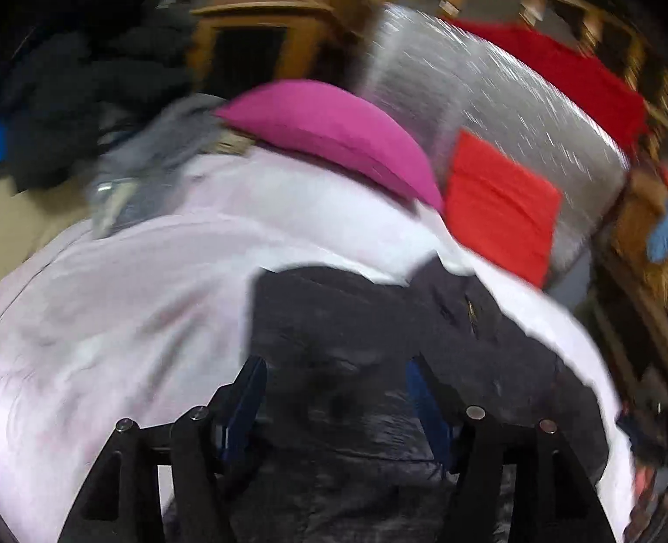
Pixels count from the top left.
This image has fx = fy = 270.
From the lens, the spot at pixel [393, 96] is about 67 cm away.
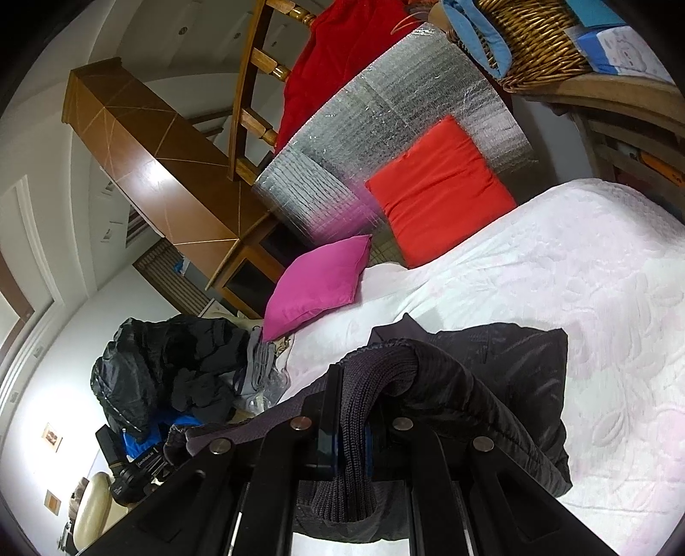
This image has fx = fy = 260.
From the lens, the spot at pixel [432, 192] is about 67 cm away.
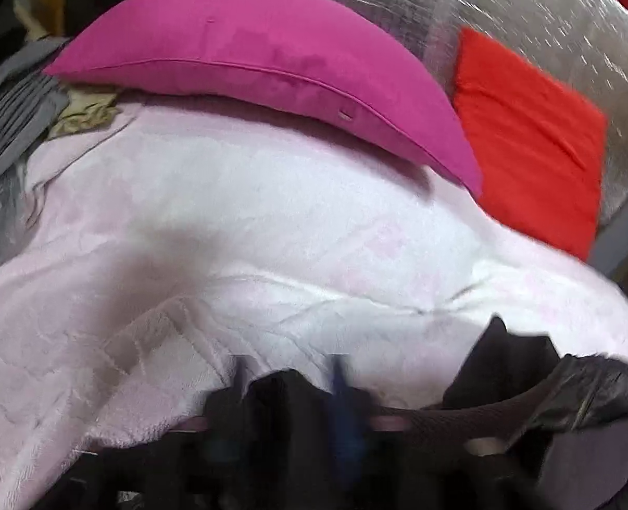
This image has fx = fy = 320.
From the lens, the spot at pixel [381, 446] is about 8 cm away.
